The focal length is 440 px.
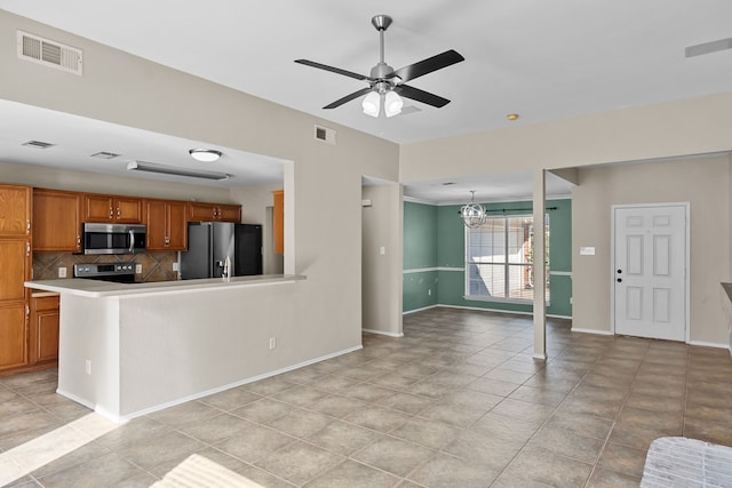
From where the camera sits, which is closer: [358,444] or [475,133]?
[358,444]

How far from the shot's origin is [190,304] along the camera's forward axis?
385 centimetres

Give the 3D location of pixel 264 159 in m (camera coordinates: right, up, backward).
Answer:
(-1.08, 0.91, -4.69)

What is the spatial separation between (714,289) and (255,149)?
6.17 meters

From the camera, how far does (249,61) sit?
3.53 meters

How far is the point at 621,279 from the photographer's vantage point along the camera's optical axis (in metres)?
6.54

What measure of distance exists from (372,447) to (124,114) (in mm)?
3073

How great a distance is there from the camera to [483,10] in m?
2.78

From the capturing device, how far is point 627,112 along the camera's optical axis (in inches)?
186

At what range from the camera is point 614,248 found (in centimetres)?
658

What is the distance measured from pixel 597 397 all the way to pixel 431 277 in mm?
5726

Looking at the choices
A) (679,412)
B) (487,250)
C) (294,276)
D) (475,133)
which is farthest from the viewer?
(487,250)

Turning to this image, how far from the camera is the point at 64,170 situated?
5461 mm

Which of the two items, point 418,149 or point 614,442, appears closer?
point 614,442

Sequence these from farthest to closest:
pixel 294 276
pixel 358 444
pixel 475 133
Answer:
pixel 475 133
pixel 294 276
pixel 358 444

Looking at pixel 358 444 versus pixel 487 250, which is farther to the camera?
pixel 487 250

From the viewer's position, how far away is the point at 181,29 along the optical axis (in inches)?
118

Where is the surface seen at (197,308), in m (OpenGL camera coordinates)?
(-1.50, -0.57, -3.90)

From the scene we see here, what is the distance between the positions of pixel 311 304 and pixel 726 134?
4.54m

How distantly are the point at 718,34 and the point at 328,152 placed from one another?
3.65 m

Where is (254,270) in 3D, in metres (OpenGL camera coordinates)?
(-1.69, -0.40, -6.64)

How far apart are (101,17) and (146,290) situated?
1957 millimetres

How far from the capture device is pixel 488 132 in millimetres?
5633
